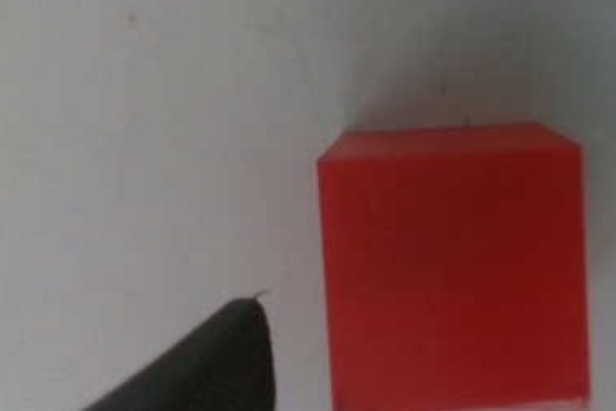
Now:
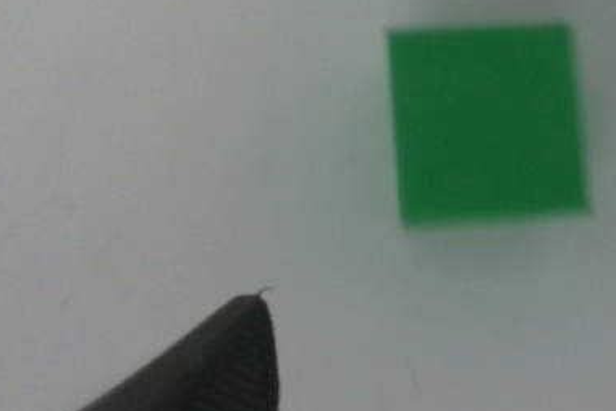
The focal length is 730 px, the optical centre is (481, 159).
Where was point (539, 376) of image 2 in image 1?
out of view
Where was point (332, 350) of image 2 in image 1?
out of view
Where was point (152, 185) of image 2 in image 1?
out of view
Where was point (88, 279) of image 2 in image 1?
out of view
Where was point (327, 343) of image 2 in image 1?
out of view
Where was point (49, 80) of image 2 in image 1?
out of view
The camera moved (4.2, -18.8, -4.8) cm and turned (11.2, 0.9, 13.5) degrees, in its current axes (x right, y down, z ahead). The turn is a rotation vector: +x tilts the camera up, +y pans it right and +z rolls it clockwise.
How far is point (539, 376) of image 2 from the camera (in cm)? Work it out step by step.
Same point in image 1: out of view, so can't triangulate
Depth: about 23.6 cm
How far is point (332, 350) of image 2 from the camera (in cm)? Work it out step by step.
Same point in image 1: out of view, so can't triangulate
Depth: about 23.1 cm
